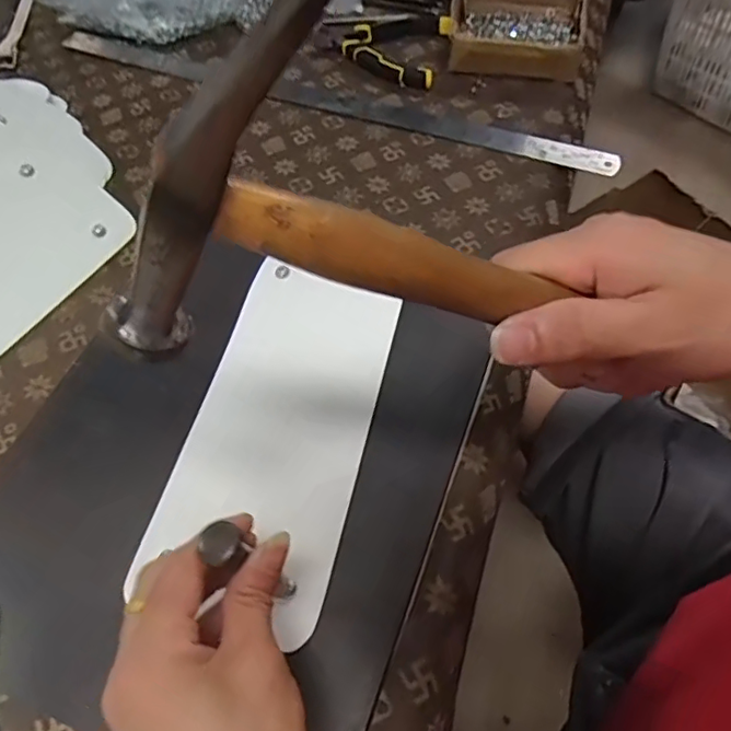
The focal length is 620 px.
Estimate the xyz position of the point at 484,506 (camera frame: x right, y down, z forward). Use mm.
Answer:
(79, 93, 413)

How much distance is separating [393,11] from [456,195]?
0.292 m

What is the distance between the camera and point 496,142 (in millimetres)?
580

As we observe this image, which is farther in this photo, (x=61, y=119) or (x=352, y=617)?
(x=61, y=119)

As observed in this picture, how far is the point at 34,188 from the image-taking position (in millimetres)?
554

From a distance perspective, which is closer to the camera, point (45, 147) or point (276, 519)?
point (276, 519)

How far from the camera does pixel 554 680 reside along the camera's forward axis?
1.022m

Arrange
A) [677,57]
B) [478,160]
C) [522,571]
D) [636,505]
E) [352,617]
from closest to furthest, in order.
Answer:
[352,617] → [636,505] → [478,160] → [522,571] → [677,57]

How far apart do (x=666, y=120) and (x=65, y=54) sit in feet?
5.391

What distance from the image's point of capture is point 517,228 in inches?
20.71

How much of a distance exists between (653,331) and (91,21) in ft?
2.424

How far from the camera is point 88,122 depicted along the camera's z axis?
632mm

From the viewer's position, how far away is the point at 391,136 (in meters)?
0.594

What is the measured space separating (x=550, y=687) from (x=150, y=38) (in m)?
1.091

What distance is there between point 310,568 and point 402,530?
62mm

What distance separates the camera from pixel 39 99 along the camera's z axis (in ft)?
1.949

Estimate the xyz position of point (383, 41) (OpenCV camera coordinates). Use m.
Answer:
(0.020, -0.354, 0.679)

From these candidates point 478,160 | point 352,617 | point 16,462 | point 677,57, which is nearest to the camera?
point 352,617

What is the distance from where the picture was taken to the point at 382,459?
1.347ft

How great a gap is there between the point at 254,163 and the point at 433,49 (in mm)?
240

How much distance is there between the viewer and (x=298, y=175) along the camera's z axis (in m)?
0.577

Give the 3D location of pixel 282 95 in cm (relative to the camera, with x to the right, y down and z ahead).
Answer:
(-8.5, -27.8, 64.0)

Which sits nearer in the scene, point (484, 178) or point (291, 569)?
point (291, 569)
